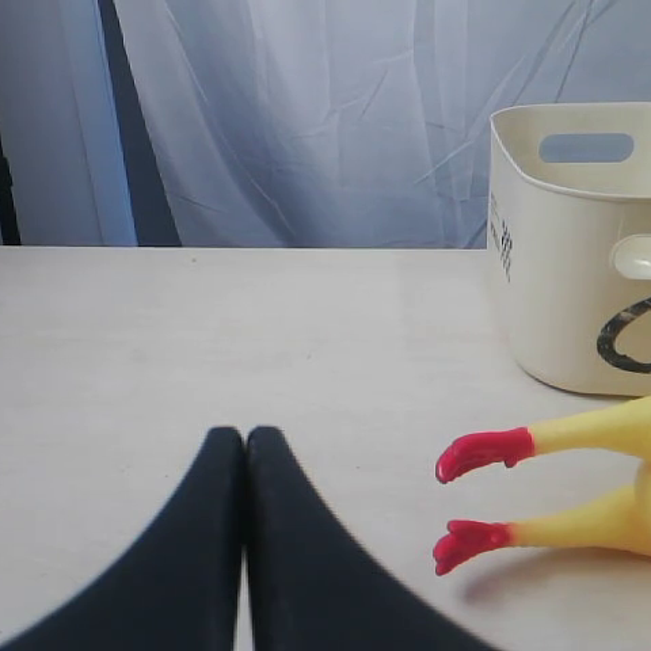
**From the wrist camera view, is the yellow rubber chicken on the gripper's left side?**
no

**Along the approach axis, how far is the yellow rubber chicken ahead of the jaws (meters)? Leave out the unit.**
0.159

